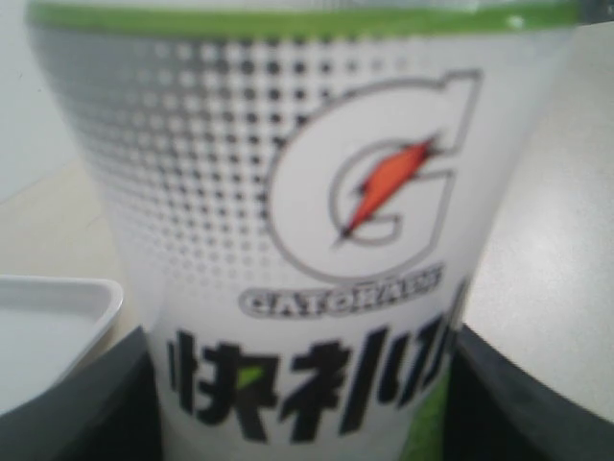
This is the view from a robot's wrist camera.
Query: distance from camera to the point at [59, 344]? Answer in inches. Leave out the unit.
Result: 9.5
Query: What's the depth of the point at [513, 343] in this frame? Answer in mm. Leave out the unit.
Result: 186
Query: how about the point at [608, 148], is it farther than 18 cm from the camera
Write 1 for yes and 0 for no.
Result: 1
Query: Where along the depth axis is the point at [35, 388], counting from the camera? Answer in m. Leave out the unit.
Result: 0.217
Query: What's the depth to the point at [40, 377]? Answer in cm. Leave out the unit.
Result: 22.2
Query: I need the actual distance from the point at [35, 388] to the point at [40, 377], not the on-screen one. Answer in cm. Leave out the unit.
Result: 0.6
